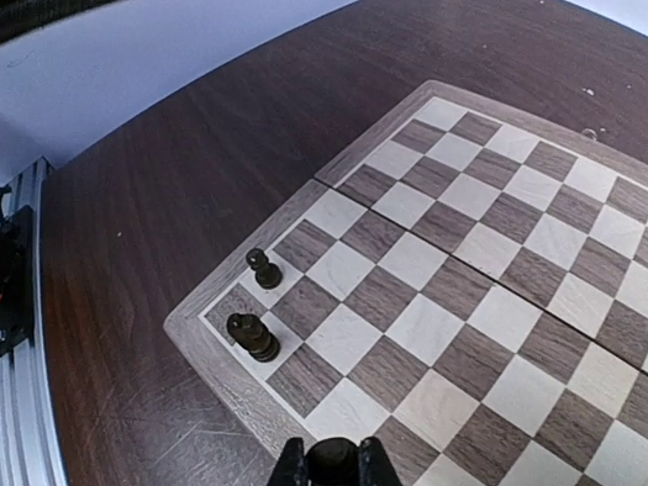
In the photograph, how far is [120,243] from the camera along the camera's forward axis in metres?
0.344

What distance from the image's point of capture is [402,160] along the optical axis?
0.280 metres

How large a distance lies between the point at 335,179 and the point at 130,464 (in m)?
0.235

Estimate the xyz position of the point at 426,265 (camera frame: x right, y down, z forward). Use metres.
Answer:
(0.057, 0.013, 0.228)

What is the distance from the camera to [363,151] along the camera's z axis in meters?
0.295

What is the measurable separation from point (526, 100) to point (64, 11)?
1.148 feet

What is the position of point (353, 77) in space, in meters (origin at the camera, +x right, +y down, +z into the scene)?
(0.030, -0.169, 0.404)

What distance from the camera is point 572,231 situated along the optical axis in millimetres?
215

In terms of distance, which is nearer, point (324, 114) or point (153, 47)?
point (324, 114)

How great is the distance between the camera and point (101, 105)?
487mm

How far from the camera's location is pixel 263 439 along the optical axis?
193mm

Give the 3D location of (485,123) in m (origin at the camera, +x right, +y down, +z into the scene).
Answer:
(0.119, -0.087, 0.284)

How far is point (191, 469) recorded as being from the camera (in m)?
0.213

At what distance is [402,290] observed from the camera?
0.223 m

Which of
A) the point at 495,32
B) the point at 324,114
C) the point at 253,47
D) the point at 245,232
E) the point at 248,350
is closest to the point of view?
the point at 248,350

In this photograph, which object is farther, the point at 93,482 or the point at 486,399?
the point at 93,482

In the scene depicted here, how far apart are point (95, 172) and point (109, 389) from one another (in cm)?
27.8

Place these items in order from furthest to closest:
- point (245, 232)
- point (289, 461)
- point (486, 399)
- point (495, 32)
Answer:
1. point (495, 32)
2. point (245, 232)
3. point (486, 399)
4. point (289, 461)

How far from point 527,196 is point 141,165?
1.198ft

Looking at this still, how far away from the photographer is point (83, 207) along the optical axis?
39.6 centimetres

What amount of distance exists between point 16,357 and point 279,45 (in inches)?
18.22

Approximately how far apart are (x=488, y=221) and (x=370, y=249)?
7.2 centimetres

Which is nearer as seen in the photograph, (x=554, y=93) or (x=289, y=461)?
(x=289, y=461)
